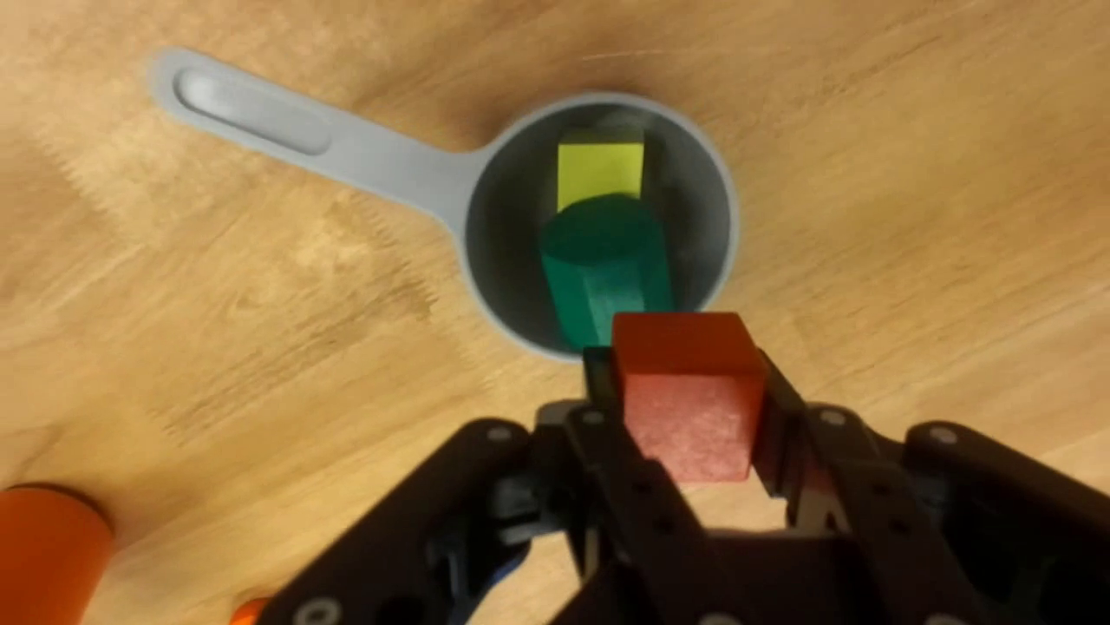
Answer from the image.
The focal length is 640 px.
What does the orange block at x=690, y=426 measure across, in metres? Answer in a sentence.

I'd say 0.033 meters.

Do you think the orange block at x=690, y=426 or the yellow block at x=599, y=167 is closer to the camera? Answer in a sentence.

That's the orange block.

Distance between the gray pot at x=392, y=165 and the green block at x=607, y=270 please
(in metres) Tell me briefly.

Best guess: 0.068 meters.

